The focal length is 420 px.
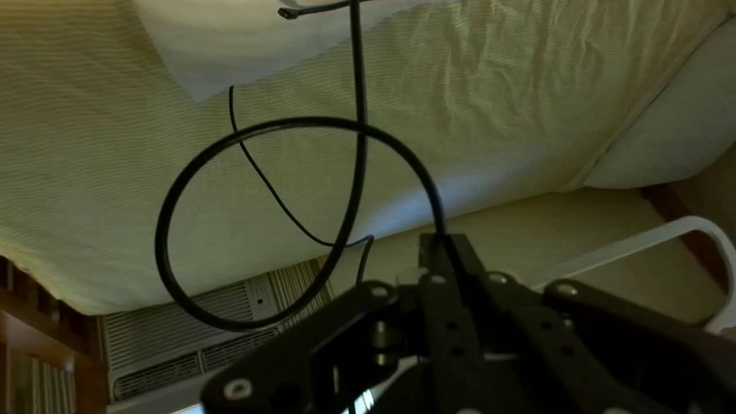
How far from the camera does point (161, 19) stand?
1.278 ft

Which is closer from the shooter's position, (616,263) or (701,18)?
(701,18)

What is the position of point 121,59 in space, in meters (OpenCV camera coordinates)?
(-0.319, -0.192, 0.538)

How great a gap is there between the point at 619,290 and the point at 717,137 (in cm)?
53.7

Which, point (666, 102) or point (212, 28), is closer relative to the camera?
point (212, 28)

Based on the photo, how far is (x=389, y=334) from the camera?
121mm

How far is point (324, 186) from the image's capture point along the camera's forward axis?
973mm

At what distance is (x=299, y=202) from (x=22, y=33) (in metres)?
0.594

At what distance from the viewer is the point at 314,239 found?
1143mm

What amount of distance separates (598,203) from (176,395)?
1475 mm

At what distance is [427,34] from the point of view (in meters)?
0.699

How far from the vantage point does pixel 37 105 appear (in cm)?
54.1

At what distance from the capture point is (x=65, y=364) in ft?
3.243

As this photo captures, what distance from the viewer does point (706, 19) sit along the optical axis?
3.146ft

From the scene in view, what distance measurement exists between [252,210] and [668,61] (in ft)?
3.545

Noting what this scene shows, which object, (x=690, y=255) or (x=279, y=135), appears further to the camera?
(x=690, y=255)

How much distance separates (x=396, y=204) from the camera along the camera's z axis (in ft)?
3.771

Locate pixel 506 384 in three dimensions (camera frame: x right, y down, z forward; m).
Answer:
(0.028, 0.036, 0.088)

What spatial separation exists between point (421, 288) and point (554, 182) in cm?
144.3

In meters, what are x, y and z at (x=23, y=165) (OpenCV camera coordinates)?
(-0.493, -0.063, 0.599)

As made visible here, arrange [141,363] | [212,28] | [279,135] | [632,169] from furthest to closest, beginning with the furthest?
[632,169], [141,363], [279,135], [212,28]

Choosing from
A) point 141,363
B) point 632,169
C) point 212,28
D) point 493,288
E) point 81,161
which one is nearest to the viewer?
point 493,288

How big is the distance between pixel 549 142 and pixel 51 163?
1.126m
